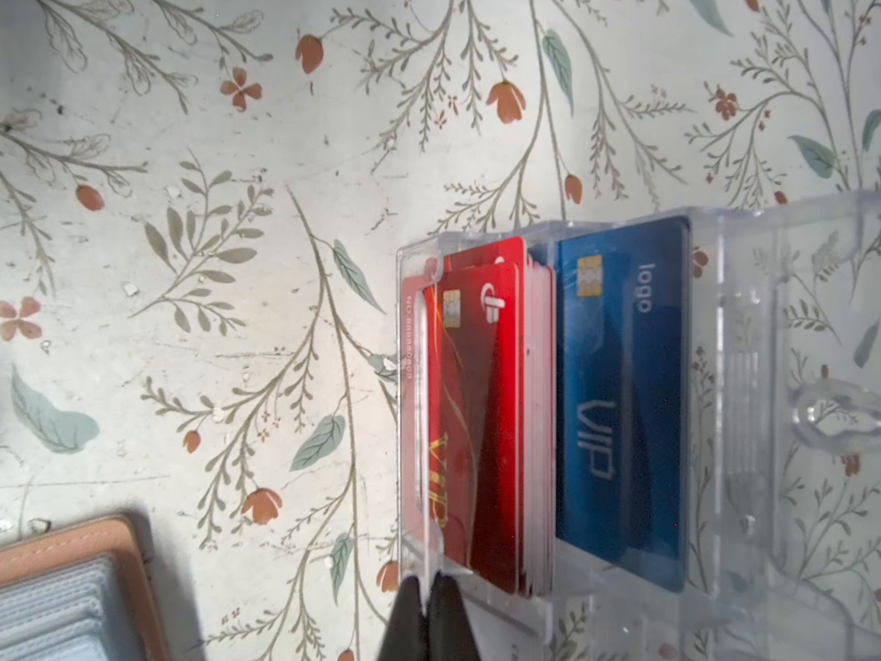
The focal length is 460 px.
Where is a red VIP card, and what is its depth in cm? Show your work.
Location: (475, 373)
Edge pixels: (475, 266), (475, 570)
Size in the image = 570 - 266 = 304 px
Physical size ≈ 8.3 cm
Depth = focal length * physical size / size in the image = 460 * 8.3 / 304 = 12.6 cm
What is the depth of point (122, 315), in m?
0.142
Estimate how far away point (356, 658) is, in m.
0.166
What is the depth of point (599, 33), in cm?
19.1
